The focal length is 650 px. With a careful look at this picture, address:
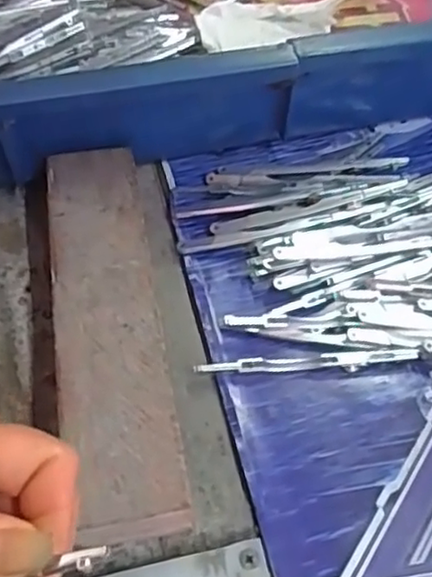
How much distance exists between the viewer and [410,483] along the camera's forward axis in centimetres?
28.8

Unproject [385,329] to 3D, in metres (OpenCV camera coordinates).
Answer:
(0.081, 0.019, 0.314)

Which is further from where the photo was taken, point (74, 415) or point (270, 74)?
point (270, 74)

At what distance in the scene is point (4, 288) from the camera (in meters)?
0.333

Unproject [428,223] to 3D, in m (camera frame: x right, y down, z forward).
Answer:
(0.109, -0.034, 0.333)

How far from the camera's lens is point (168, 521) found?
261 millimetres

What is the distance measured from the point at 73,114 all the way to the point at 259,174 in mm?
111

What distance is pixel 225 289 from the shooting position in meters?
0.336

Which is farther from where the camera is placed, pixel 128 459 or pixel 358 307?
pixel 358 307

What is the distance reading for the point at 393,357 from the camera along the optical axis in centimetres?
31.0

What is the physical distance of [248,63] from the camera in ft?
0.997

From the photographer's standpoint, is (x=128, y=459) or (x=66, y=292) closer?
(x=128, y=459)

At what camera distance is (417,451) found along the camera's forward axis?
0.294m

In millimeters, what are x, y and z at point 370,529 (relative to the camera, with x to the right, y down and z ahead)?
(65, 100, 278)

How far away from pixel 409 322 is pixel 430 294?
1.8 cm

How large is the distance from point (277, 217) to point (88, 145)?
0.343 ft

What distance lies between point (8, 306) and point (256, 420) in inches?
5.33

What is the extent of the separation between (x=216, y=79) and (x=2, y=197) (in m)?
0.140

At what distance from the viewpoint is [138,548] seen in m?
0.273

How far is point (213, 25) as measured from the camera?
0.379m

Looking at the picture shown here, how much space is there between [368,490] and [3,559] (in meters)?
0.155
